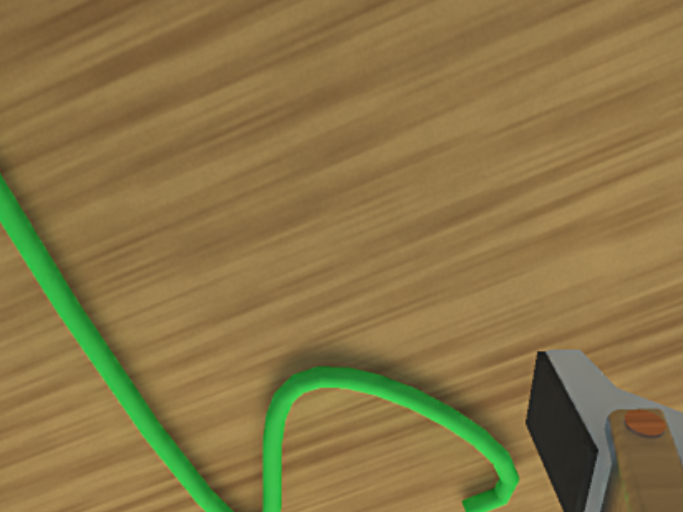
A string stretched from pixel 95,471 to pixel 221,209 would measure 71 millimetres.
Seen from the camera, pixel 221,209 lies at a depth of 138 millimetres.
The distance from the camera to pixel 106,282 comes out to 143 millimetres.
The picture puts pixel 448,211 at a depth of 142 millimetres.
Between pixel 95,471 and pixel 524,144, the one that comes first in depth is pixel 524,144.
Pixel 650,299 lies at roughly 155 millimetres from the camera.
